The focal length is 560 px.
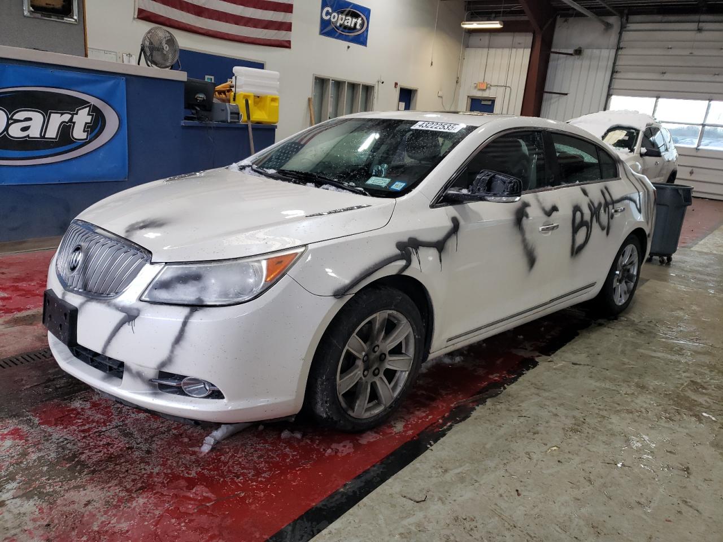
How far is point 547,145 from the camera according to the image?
337cm

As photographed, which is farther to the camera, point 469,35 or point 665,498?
point 469,35

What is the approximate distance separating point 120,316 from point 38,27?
791cm

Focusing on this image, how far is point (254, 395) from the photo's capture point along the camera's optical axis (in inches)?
80.8

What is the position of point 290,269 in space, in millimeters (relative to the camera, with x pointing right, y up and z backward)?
(-259, 7, -2039)

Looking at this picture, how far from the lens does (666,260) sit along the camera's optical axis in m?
6.71

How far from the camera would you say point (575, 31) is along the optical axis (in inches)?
679

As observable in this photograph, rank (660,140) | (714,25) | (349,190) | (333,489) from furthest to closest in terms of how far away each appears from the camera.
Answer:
(714,25)
(660,140)
(349,190)
(333,489)

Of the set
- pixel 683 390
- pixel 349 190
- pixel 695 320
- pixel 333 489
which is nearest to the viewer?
pixel 333 489

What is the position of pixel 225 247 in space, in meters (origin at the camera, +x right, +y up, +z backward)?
(-0.50, 0.09, -2.04)

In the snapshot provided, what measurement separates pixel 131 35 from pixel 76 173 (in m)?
5.34

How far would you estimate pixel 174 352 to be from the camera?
196 cm

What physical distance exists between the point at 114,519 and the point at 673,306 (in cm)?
474

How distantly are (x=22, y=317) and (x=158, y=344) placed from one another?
7.10 feet

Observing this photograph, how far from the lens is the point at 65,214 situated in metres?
5.41

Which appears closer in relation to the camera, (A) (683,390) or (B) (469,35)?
(A) (683,390)

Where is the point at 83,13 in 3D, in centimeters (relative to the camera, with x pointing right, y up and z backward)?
(-438, 406, -880)

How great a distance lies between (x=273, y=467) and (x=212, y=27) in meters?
10.5

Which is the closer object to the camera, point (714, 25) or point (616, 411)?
point (616, 411)

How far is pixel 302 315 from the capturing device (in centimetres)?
205

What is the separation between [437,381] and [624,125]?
8.62 m

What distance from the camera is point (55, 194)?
530cm

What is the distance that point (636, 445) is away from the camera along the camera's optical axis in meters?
2.63
